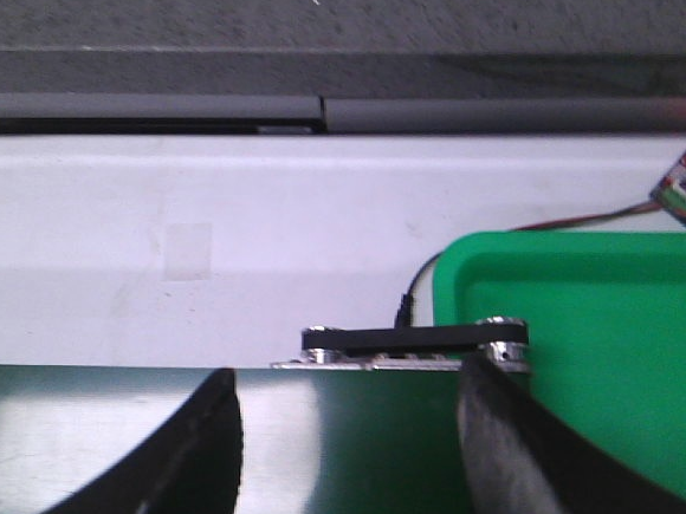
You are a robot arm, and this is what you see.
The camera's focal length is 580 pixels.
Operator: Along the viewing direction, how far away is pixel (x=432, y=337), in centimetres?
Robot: I'd say 29.2 centimetres.
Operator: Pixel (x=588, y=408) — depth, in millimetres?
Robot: Maybe 342 millimetres.
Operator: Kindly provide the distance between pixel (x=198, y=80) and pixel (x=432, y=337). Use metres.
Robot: I get 0.200 metres.
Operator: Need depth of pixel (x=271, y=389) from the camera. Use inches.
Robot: The depth is 11.0 inches.
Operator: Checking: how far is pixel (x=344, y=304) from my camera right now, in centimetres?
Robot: Pixel (x=344, y=304) sits about 36.1 centimetres away.
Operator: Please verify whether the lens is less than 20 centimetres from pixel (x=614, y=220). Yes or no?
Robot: No.
